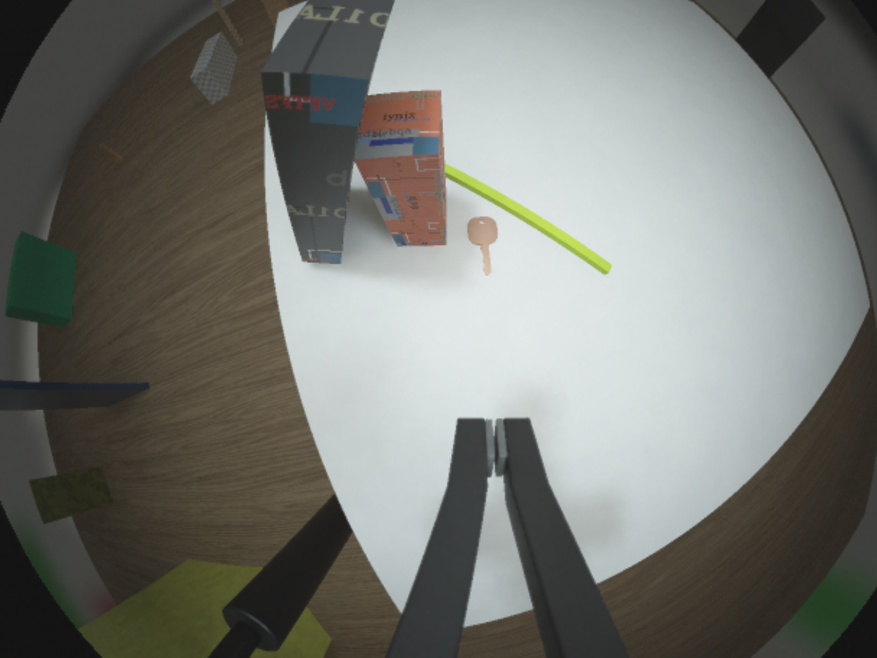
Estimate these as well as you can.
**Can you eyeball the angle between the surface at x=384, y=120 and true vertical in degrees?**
90

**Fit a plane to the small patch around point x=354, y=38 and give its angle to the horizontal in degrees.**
22

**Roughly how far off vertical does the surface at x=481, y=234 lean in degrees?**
90

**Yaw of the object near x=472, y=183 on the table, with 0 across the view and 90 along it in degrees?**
33

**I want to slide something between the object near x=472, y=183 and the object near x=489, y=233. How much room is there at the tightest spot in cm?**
1.5

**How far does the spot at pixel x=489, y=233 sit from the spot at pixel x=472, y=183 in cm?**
4.9

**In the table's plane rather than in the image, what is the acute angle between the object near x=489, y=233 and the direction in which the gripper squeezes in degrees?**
84

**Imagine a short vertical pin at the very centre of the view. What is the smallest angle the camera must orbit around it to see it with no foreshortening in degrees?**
84

